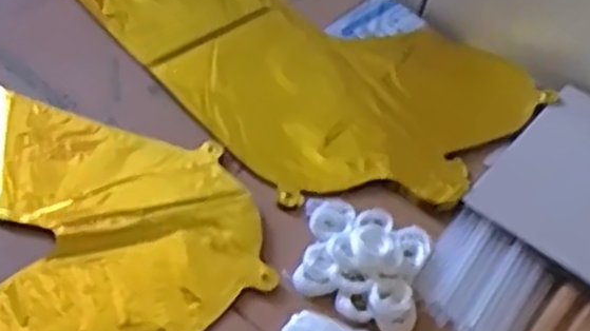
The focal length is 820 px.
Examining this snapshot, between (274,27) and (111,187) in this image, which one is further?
(274,27)

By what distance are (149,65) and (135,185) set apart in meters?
0.119

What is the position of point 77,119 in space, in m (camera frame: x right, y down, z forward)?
(-0.156, -0.033, 0.581)

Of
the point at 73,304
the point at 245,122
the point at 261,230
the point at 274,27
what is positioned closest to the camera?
the point at 73,304

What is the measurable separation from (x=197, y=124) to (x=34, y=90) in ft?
0.400

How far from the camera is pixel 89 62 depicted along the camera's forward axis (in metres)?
0.611

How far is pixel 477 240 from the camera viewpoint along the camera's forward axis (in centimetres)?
55.3

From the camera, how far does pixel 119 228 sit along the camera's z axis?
512 millimetres

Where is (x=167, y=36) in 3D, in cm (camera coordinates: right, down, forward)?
(-10.2, -10.3, 65.0)

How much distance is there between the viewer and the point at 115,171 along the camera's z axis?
548mm

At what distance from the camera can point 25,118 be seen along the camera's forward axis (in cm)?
56.9

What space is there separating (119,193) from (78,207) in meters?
0.028

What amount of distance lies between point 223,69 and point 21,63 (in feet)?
0.509

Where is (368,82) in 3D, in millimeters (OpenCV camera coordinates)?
(57, -64, 644)

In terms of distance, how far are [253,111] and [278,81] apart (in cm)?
3.9

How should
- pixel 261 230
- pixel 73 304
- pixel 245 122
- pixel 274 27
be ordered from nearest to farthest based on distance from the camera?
pixel 73 304, pixel 261 230, pixel 245 122, pixel 274 27

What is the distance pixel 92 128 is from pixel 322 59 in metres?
0.191

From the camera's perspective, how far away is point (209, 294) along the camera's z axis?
496 mm

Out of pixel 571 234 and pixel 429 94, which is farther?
pixel 429 94

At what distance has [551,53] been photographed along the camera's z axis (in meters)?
0.688

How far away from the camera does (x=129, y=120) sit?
1.930 feet

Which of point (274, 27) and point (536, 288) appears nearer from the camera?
point (536, 288)

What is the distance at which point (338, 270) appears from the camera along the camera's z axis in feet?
1.678
